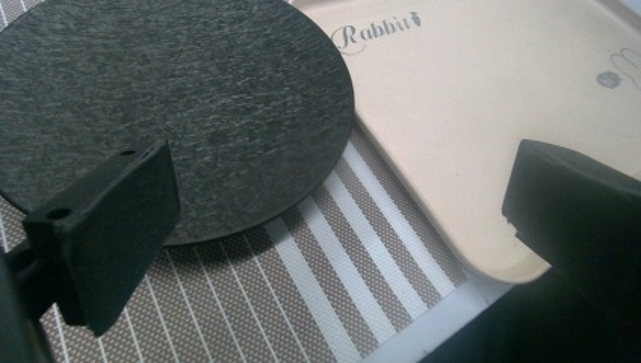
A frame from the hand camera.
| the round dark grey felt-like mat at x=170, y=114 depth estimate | 19.0 cm. |
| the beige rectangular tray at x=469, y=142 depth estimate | 23.6 cm. |
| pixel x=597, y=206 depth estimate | 6.6 cm. |
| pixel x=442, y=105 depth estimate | 25.0 cm. |
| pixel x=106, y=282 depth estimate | 6.3 cm. |
